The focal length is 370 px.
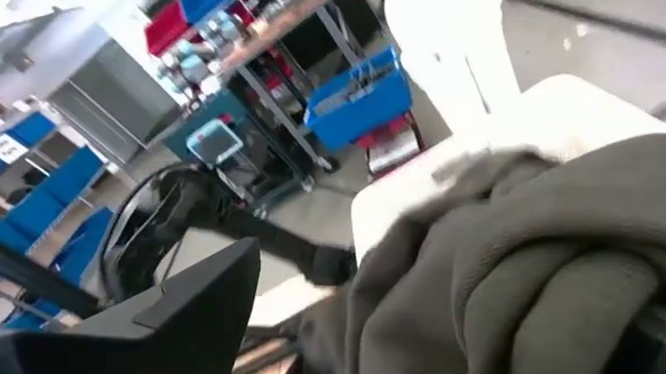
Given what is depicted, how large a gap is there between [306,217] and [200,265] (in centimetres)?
235.7

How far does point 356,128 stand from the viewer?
79.41 inches

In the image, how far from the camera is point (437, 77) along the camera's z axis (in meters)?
1.610

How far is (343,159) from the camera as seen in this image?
264.6 centimetres

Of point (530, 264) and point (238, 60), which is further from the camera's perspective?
point (238, 60)

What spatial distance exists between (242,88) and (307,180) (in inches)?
29.15

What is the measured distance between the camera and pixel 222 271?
0.268 feet

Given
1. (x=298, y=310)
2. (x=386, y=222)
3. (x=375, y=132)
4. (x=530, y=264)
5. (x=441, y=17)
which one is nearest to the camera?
(x=530, y=264)

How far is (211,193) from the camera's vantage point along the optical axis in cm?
44.0

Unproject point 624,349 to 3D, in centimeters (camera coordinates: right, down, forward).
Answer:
(5.1, 2.8, 6.2)

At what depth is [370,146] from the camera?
7.146ft

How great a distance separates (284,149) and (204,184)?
2109mm

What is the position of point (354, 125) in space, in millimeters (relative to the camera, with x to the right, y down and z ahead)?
(116, -333, 2004)

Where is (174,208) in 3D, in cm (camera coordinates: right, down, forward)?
(-16.8, 2.3, 39.8)

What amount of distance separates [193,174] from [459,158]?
310 millimetres

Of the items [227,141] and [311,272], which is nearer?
[311,272]

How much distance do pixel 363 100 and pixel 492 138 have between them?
1539 millimetres

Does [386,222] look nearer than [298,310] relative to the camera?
Yes

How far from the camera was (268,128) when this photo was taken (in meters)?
2.484

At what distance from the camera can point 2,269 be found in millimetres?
512

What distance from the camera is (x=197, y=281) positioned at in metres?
0.076

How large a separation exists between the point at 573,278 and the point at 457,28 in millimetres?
1575

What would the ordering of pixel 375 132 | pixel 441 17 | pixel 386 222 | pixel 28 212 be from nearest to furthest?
pixel 386 222, pixel 441 17, pixel 375 132, pixel 28 212
